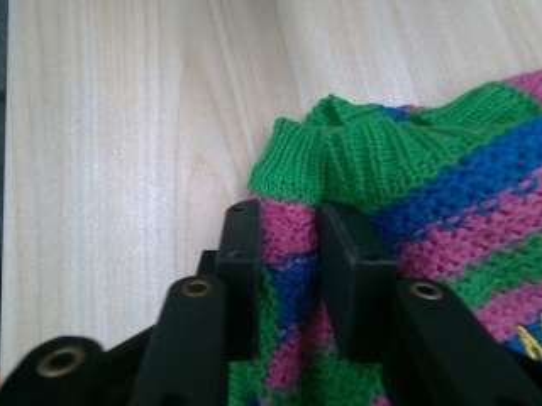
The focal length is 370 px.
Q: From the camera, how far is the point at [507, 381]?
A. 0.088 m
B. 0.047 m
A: B.
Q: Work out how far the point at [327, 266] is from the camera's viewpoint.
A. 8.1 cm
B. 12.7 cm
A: A.
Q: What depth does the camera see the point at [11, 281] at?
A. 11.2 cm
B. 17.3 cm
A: A.
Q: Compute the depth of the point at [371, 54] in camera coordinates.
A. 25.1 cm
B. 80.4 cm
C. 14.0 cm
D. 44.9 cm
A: C.
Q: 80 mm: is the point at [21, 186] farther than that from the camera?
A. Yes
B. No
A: A.
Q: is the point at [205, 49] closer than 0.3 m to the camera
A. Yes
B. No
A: A.
